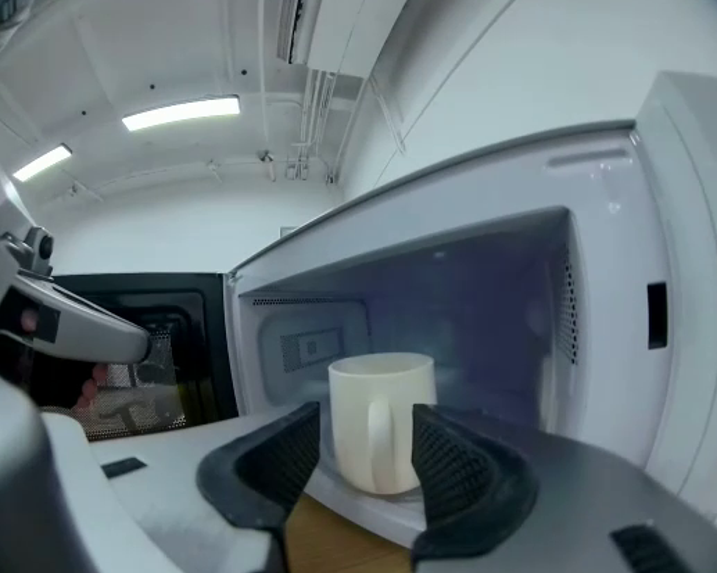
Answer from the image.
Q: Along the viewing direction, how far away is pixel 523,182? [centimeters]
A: Roughly 6.4 cm.
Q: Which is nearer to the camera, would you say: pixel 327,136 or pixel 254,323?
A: Pixel 254,323.
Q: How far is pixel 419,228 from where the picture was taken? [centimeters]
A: Roughly 9.2 cm.
